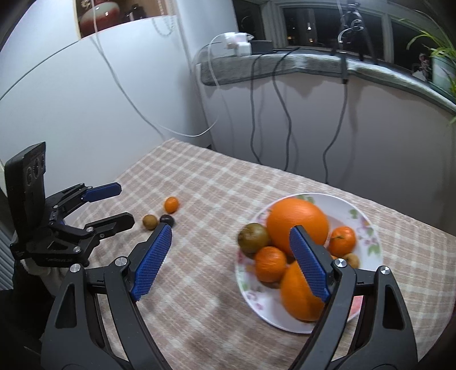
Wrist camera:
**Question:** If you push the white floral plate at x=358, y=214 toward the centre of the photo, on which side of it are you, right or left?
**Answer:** right

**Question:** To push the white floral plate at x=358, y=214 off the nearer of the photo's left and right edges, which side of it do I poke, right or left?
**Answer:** left

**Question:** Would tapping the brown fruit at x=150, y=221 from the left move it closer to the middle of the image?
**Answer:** yes

